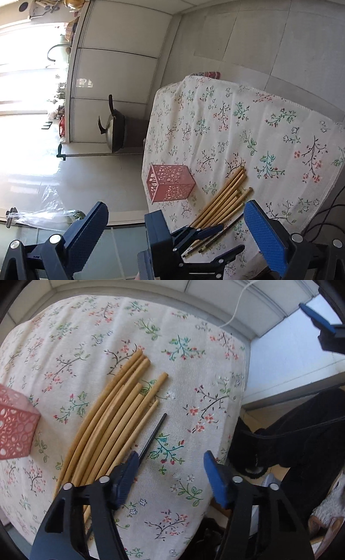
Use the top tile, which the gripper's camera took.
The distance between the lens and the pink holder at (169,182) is 38 cm.
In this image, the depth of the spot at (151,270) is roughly 19 cm.
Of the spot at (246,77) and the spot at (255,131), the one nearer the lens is the spot at (255,131).
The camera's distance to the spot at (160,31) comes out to 114 cm.
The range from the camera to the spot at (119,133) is 114 cm.
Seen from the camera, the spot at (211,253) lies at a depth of 32 cm.
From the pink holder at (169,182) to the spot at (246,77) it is 51 cm.
